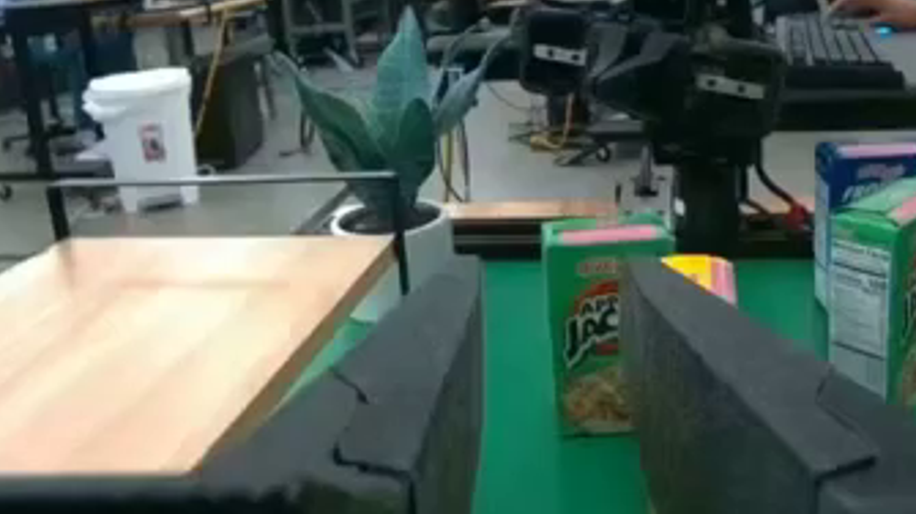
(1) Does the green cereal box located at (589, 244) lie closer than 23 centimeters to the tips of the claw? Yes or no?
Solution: no
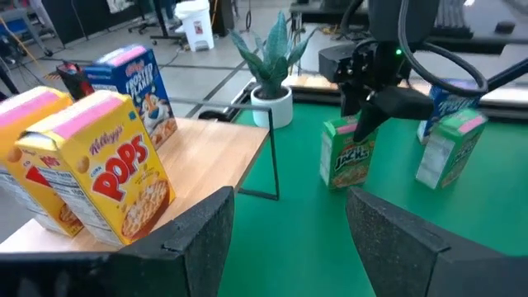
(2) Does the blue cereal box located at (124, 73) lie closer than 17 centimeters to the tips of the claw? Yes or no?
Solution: no
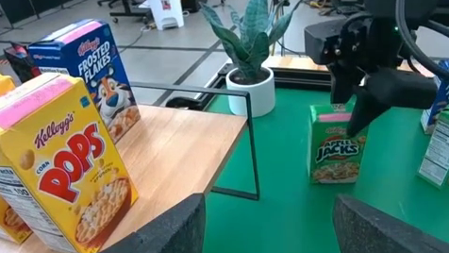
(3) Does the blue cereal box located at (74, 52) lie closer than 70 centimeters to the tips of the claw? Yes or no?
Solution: yes
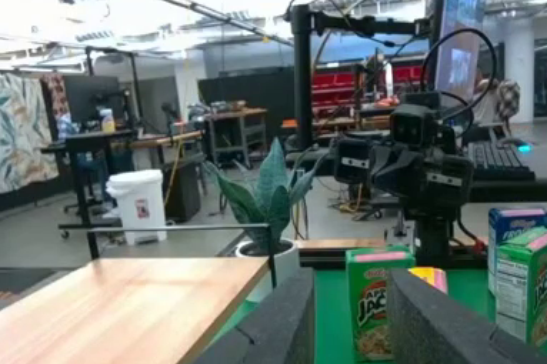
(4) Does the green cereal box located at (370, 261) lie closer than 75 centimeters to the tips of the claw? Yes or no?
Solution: yes
